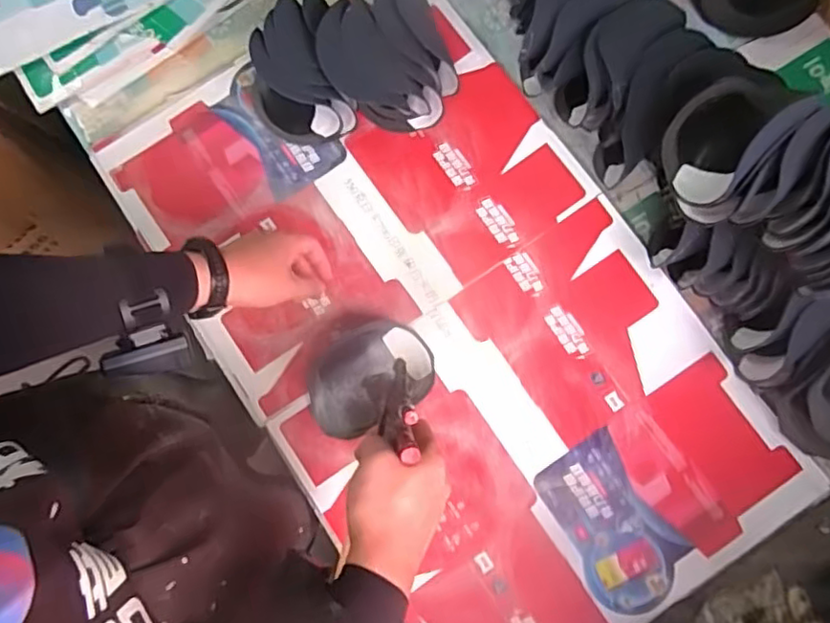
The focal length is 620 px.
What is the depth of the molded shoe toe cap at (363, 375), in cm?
68.2
